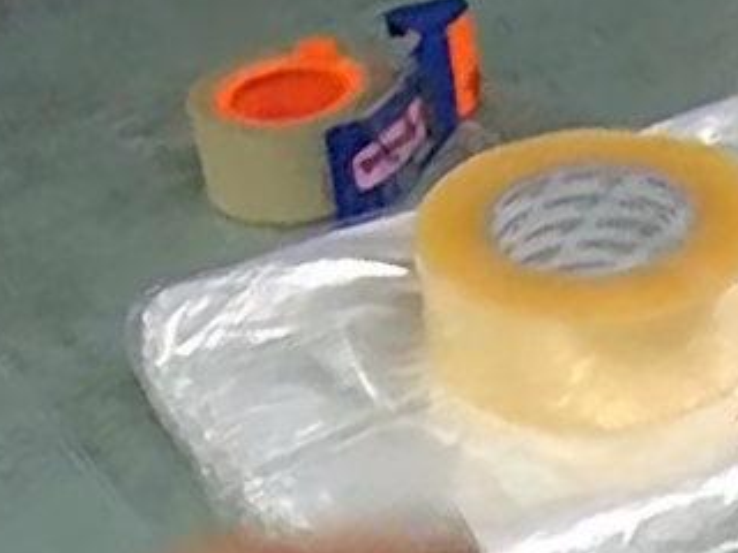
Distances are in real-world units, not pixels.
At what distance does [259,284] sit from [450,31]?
241 mm

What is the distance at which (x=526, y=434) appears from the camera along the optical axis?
1.806 feet

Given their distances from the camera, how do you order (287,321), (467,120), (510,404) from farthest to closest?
(467,120)
(287,321)
(510,404)

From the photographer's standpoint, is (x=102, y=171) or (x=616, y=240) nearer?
(x=616, y=240)

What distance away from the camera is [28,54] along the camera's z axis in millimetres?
1006

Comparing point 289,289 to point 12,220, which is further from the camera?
point 12,220

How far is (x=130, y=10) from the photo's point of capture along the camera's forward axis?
1071 millimetres

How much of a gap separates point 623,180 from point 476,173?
0.201 feet

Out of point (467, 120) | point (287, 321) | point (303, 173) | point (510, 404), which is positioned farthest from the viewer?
point (467, 120)

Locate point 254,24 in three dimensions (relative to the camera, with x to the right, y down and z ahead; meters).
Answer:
(-0.081, -0.180, 1.079)

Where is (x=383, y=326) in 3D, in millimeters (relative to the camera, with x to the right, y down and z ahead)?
(6, 20, 616)

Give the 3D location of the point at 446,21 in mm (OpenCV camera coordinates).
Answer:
(41, -136, 807)

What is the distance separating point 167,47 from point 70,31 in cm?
6.7

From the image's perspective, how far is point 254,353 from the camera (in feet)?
1.956

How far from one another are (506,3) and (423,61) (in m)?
0.172

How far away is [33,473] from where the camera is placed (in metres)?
0.647

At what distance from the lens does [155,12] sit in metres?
1.079

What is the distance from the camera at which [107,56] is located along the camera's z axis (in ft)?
3.406

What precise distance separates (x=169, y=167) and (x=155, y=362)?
0.743 feet

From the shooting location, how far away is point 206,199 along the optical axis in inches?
30.39

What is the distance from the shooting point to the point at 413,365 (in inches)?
23.40

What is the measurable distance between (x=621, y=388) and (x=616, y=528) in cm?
6.3
